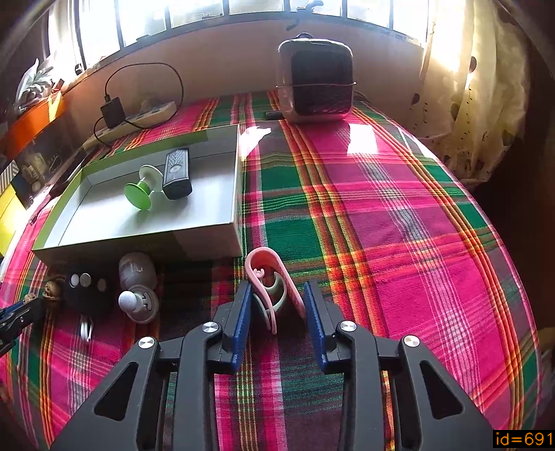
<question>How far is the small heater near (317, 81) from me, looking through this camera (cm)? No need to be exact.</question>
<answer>About 23 centimetres.</answer>
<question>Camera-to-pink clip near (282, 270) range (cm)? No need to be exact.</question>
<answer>About 12 centimetres.</answer>
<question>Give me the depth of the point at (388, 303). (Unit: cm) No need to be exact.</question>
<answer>About 12 centimetres.</answer>
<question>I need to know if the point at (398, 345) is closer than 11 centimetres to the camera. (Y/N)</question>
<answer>Y.</answer>
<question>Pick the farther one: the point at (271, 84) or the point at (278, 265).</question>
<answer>The point at (271, 84).</answer>
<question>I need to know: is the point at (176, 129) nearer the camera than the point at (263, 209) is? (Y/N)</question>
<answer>N.</answer>
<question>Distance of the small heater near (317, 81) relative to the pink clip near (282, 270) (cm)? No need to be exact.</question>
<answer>About 26 centimetres.</answer>
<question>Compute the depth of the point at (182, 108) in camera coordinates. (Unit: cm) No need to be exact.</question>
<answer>About 40 centimetres.</answer>
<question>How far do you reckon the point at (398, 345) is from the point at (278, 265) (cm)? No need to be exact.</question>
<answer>About 8 centimetres.</answer>
